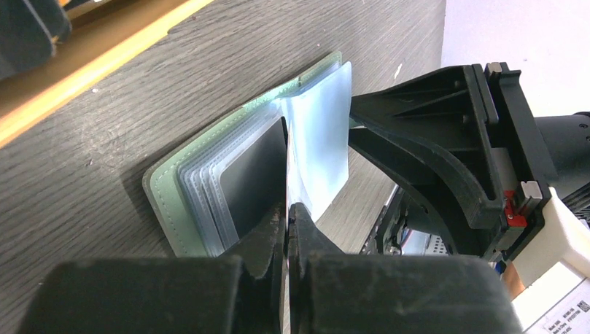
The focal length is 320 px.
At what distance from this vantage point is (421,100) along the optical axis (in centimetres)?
20.3

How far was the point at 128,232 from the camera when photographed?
4.17 inches

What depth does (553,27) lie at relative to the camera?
49.8cm

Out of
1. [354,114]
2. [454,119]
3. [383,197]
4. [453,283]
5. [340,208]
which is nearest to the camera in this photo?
[453,283]

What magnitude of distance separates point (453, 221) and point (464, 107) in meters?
0.068

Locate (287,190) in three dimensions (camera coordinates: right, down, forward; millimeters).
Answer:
(-3, 11, 144)

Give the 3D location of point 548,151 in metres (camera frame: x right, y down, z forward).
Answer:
(0.128, -0.008, 0.159)

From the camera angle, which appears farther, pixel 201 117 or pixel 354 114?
pixel 354 114

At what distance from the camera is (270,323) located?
0.060 metres

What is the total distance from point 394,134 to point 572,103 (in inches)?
21.90

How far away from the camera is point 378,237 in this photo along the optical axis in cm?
38.6

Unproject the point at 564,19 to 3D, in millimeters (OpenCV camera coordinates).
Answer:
(415, -227, 487)

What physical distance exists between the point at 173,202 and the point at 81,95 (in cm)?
4.3

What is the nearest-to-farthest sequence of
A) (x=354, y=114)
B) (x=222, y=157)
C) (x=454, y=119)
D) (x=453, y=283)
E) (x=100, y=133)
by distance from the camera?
1. (x=453, y=283)
2. (x=100, y=133)
3. (x=222, y=157)
4. (x=454, y=119)
5. (x=354, y=114)

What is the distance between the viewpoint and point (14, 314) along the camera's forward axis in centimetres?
8.2

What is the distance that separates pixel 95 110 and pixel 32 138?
0.018 meters

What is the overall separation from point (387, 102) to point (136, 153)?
16.1cm

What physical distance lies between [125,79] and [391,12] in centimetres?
27.4

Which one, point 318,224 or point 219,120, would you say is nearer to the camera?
point 219,120

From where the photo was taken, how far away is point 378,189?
362mm

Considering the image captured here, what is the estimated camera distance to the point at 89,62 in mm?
49

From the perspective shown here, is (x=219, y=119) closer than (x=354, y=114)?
Yes

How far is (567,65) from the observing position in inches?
20.47
